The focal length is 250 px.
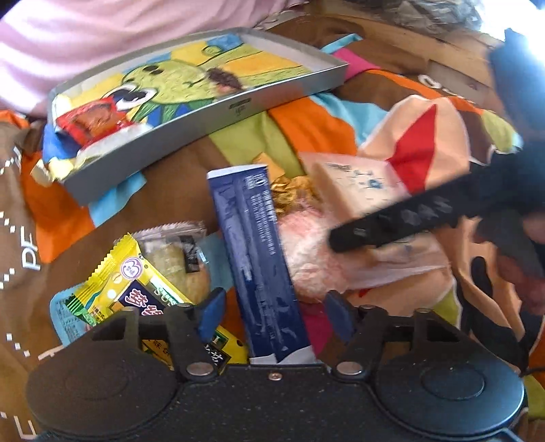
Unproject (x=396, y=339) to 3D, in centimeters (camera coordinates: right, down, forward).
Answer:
(4.5, 3.9, 8.1)

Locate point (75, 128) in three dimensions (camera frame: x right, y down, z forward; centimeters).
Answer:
(-20.1, -10.7, 18.1)

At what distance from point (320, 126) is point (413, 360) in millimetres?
253

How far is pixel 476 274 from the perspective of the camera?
17.5cm

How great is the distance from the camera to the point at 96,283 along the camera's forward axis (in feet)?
0.37

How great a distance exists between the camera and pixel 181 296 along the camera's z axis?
13.3 centimetres

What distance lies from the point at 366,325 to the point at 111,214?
0.21 metres

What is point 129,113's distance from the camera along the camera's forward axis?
9.03 inches

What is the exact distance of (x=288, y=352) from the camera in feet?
0.46

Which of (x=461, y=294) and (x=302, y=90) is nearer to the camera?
(x=461, y=294)

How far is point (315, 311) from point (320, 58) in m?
0.34

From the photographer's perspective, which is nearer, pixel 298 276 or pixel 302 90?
pixel 298 276

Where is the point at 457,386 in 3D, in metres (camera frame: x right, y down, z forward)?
(0.046, 0.039, 0.043)

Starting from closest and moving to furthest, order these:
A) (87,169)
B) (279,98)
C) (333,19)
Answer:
(87,169)
(279,98)
(333,19)

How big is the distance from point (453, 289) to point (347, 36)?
41.0cm

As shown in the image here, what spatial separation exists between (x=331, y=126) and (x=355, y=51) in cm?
19.0

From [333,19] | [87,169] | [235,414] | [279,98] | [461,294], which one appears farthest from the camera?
[333,19]

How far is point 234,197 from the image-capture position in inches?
6.83

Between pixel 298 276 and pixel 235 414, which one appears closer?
pixel 235 414

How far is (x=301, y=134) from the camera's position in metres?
0.25

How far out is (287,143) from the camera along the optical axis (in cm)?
24.1

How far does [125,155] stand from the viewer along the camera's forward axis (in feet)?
0.54

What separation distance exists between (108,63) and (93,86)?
0.04 m
